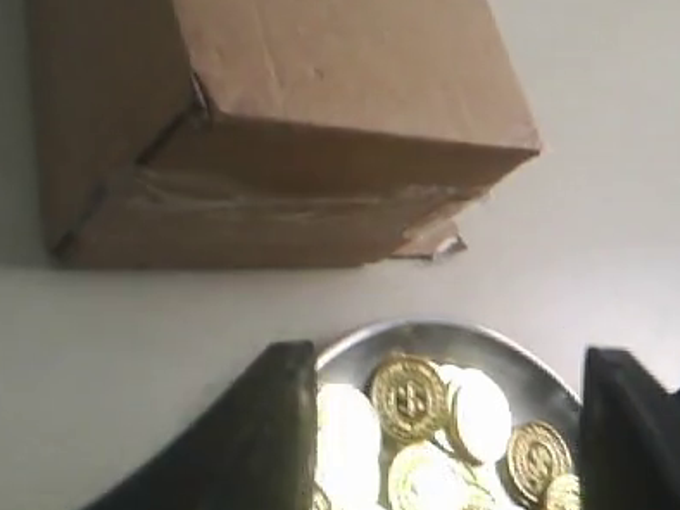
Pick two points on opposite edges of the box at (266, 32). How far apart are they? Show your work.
Real size: about 16.7 cm
Edges: (30, 36), (496, 30)
Size in the image = sqrt((496 - 30)^2 + (36 - 30)^2) = 466 px
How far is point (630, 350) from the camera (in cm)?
45.4
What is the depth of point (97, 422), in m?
0.26
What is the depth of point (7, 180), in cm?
28.3
